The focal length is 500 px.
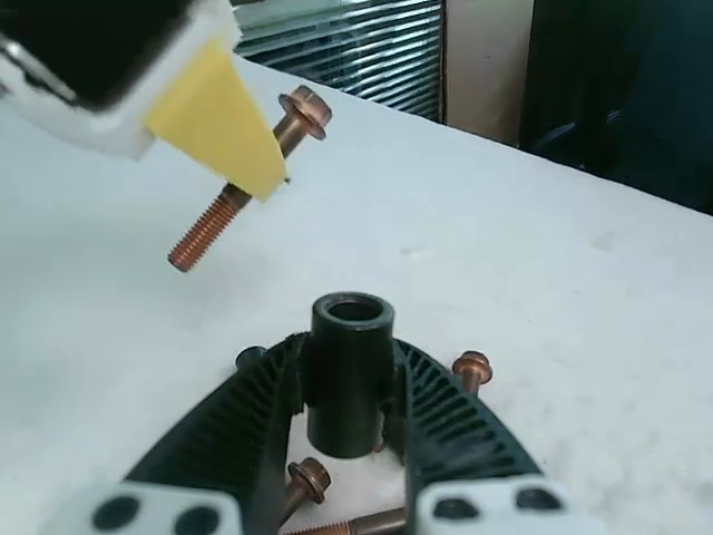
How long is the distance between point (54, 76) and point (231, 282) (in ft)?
0.803

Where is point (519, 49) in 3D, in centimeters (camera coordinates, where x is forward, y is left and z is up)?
(160.7, -48.7, 69.5)

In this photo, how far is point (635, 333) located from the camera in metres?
0.299

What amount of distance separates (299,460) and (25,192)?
37.3 cm

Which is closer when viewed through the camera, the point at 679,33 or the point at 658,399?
the point at 658,399

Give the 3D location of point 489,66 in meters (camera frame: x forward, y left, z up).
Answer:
(1.504, -0.366, 0.601)

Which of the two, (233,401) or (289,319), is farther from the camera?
(289,319)

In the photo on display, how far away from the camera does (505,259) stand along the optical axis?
35.9 cm

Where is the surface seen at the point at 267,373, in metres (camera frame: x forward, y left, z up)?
(0.113, 0.022, -0.024)

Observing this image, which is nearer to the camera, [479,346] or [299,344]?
[299,344]

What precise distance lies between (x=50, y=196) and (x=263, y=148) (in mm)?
377

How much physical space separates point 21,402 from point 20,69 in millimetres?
233

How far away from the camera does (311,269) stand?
1.116 ft

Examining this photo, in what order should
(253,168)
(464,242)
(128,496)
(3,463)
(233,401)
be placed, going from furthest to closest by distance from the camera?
(464,242) → (3,463) → (253,168) → (233,401) → (128,496)

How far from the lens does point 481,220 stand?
404mm

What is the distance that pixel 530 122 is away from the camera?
1840mm

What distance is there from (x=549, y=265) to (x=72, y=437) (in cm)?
30.4

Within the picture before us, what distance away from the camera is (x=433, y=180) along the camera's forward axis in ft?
1.497

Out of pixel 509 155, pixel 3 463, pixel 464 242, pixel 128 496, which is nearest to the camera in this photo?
pixel 128 496

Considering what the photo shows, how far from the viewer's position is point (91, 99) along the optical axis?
9.8 centimetres

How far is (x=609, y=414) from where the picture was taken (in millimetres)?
252

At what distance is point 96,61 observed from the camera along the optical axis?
0.095 meters

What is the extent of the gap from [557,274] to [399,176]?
0.579ft
